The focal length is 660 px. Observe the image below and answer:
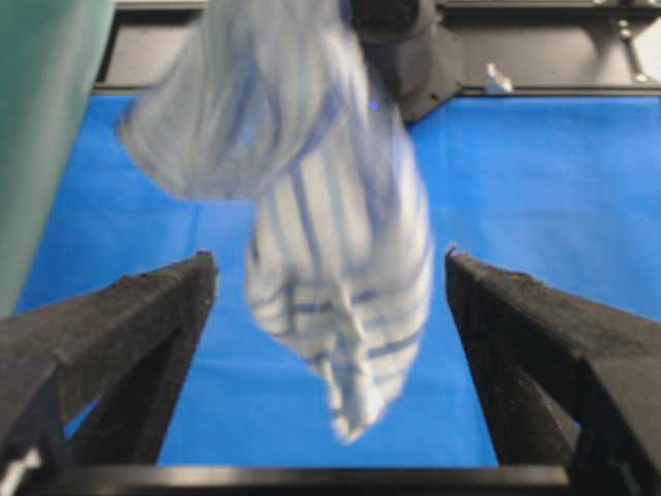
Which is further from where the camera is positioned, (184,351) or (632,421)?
(184,351)

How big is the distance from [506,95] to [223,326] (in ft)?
1.466

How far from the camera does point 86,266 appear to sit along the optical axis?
66.4 centimetres

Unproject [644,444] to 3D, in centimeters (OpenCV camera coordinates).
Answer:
(4.3, 2.7, 8.6)

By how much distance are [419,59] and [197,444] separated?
1.572 feet

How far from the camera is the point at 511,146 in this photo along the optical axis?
2.454 feet

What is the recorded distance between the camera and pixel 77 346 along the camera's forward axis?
0.098 meters

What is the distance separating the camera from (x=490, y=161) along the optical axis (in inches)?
28.92

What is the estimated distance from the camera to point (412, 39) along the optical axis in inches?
28.29

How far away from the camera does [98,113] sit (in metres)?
0.800

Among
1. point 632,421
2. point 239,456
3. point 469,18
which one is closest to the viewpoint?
point 632,421

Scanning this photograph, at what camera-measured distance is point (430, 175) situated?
72.6 cm

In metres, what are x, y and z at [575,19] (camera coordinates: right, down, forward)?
(0.346, -0.301, 0.880)

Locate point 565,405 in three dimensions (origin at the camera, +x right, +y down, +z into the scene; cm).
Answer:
(3.6, 2.4, 9.6)

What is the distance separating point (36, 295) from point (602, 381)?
2.100ft

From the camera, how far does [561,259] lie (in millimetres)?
652

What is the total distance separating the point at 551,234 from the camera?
672mm

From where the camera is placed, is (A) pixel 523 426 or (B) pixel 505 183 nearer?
(A) pixel 523 426

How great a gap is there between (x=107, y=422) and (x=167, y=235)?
570mm

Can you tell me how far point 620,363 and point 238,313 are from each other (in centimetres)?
54.7

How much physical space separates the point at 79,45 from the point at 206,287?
28.19 inches

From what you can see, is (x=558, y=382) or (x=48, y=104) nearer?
(x=558, y=382)

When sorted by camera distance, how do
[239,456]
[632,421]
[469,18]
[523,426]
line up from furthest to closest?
1. [469,18]
2. [239,456]
3. [523,426]
4. [632,421]
